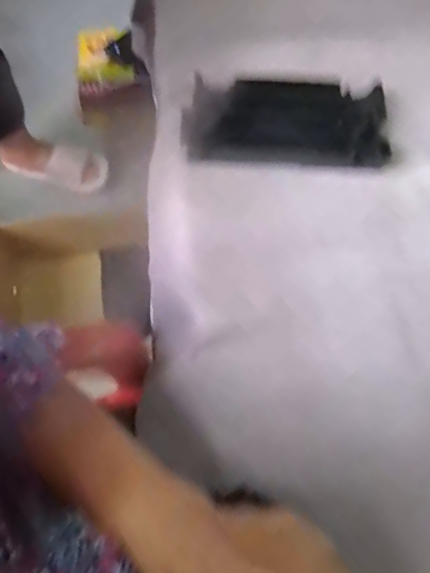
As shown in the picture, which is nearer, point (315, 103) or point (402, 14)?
point (315, 103)

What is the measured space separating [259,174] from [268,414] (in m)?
0.214

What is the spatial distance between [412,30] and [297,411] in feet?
1.475

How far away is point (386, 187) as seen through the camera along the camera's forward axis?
0.457m

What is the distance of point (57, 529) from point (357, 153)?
39.9 centimetres

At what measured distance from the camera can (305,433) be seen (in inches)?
16.47

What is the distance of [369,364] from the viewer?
42.5 cm

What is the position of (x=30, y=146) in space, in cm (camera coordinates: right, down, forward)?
(-41.3, -31.2, 95.2)

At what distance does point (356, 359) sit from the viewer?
42.7cm

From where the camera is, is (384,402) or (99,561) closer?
(99,561)

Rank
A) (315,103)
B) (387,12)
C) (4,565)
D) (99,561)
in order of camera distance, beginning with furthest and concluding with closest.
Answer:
(387,12), (315,103), (99,561), (4,565)

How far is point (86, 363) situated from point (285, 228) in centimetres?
21.8

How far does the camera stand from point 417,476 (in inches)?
16.01

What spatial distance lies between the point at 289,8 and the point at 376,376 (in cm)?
39.2

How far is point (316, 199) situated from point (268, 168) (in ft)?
0.177

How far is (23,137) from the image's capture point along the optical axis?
0.936 metres

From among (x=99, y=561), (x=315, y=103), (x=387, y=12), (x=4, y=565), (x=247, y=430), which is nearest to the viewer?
(x=4, y=565)

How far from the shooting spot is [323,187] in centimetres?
44.3

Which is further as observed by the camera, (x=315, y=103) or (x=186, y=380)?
(x=315, y=103)

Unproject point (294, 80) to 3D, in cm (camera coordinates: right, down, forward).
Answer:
(8.5, -22.0, 46.7)

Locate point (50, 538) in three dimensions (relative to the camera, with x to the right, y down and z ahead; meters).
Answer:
(-0.113, 0.165, 0.339)

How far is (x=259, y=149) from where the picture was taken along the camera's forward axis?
448 mm

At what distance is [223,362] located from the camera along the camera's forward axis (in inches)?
16.40
